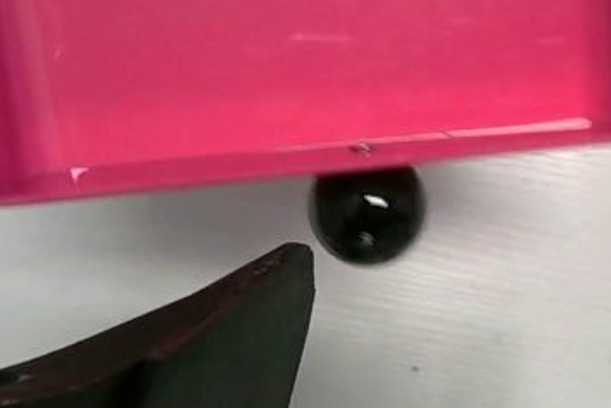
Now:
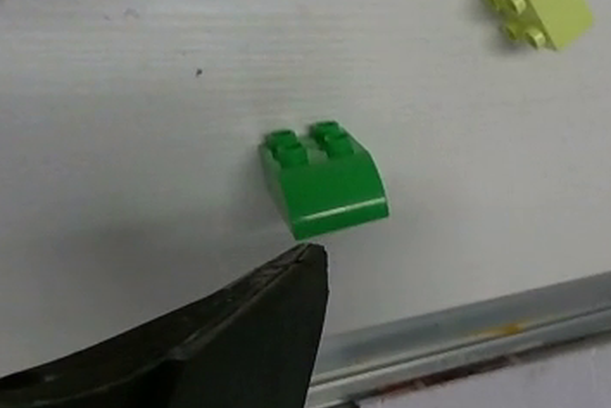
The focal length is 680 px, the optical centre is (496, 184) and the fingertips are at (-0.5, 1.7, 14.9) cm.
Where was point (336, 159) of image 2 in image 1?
out of view
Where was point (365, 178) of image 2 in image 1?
out of view
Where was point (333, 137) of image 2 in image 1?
out of view
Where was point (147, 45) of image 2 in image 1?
[385, 344]
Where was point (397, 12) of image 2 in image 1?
[563, 350]
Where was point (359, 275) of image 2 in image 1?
out of view
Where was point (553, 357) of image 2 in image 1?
out of view
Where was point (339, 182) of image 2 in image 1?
out of view
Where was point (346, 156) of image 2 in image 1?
out of view
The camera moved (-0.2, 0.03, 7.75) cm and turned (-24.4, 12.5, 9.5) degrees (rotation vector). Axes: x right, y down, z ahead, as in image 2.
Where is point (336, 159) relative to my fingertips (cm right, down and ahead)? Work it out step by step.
Match in image 1: out of view, so can't triangulate
Estimated depth ≈ 22.7 cm
Right of the camera = (x − centre x) × depth ÷ focal length = (336 − 496) × 22.7 ÷ 680 = -5.3 cm
Down from the camera = (y − centre y) × depth ÷ focal length = (159 − 184) × 22.7 ÷ 680 = -0.8 cm
From the fingertips = (right, down, depth) − fingertips = (-5.3, -0.8, 22.7) − (-0.5, 1.7, 14.9) = (-4.8, -2.5, 7.8) cm
Would the fingertips close on that exact spot? no
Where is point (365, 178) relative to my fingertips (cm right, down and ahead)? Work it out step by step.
Match in image 1: out of view, so can't triangulate
Estimated depth ≈ 22.3 cm
Right of the camera = (x − centre x) × depth ÷ focal length = (365 − 496) × 22.3 ÷ 680 = -4.3 cm
Down from the camera = (y − centre y) × depth ÷ focal length = (178 − 184) × 22.3 ÷ 680 = -0.2 cm
From the fingertips = (right, down, depth) − fingertips = (-4.3, -0.2, 22.3) − (-0.5, 1.7, 14.9) = (-3.8, -1.9, 7.4) cm
Would the fingertips close on that exact spot? no
